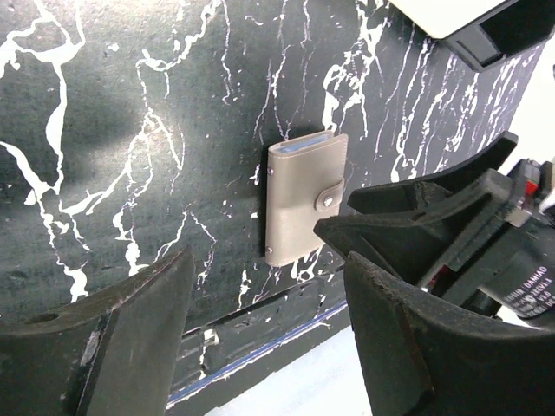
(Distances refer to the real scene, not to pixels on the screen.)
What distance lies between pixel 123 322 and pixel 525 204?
17.4 centimetres

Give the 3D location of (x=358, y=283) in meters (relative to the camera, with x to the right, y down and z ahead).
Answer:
(0.030, 0.026, 0.119)

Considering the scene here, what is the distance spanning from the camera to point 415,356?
0.072 m

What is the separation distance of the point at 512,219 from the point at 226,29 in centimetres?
17.8

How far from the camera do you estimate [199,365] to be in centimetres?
31.0

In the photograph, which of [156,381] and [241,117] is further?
[241,117]

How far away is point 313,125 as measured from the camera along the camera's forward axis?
0.272 meters

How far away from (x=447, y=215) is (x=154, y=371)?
154 mm

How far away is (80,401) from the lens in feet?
0.218

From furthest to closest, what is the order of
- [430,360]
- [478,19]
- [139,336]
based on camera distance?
[478,19] > [139,336] > [430,360]

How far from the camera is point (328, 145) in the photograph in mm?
265

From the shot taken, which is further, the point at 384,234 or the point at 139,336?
the point at 384,234

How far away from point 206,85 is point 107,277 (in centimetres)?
13.1

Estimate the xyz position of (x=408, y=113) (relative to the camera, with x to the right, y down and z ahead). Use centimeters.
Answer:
(14.6, -10.3, 36.1)

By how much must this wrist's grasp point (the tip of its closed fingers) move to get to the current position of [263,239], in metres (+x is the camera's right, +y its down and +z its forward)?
(-0.005, 0.006, 0.142)

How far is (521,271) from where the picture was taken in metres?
0.180

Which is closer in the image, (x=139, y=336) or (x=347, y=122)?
(x=139, y=336)

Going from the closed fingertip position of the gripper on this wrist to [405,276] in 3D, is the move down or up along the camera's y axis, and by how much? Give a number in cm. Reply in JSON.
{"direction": "down", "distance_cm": 2.2}

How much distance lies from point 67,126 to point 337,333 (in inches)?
17.21

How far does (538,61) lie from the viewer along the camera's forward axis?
22.49 inches

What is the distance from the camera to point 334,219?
237 millimetres

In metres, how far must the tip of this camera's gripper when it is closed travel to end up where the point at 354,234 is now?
0.096

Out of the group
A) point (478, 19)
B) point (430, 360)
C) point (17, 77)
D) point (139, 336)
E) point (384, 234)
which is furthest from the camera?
point (478, 19)

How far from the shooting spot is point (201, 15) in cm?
17.9

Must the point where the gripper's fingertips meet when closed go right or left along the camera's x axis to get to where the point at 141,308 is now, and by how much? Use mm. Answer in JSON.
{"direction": "left", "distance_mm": 33}

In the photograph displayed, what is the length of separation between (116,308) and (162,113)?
13.6 cm

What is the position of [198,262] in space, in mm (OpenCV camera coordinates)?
(-54, 38, 252)
